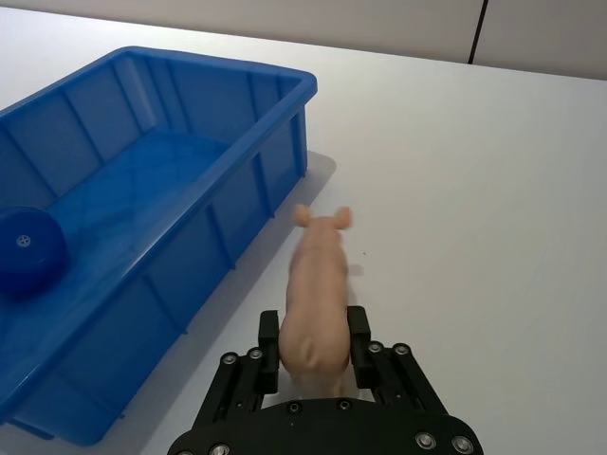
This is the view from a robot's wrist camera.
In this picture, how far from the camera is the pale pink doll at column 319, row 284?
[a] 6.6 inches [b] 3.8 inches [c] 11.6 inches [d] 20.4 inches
a
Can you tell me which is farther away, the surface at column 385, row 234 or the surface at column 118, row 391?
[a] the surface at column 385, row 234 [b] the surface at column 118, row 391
a
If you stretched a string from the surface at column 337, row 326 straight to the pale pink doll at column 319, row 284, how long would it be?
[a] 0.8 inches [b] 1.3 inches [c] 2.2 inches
a
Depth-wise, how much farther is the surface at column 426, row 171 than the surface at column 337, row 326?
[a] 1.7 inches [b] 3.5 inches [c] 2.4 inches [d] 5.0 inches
d
